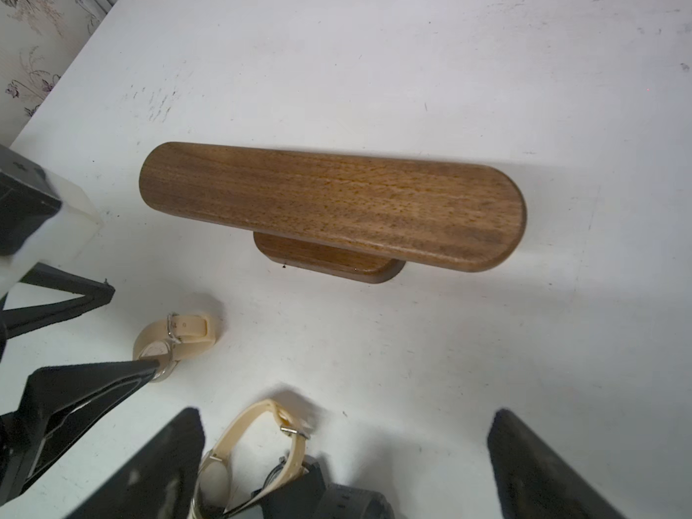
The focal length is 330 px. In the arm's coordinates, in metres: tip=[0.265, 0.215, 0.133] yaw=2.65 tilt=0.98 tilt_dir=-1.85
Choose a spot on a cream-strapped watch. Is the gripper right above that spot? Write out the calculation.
Cream-strapped watch: at (288, 422)
Going straight down, the gripper lands at: (403, 428)
Error right in the picture ≈ -0.068 m
Error up in the picture ≈ 0.002 m
Picture right, in the arm's axes = (cos(yaw), sin(yaw)) = (cos(2.65), sin(2.65)) = (-0.882, 0.472)
Picture up, in the arm's axes = (-sin(yaw), cos(yaw)) = (-0.472, -0.882)
Move = error right × picture right + error up × picture up = -0.068 × (-0.882, 0.472) + 0.002 × (-0.472, -0.882) = (0.059, -0.034) m
New position = tip + move = (0.265, 0.215) + (0.059, -0.034) = (0.324, 0.181) m
Length of the move = √(0.059² + (-0.034)²) = 0.068 m
Lined up (within 0.02 m)? 0.068 ≥ 0.02, so no
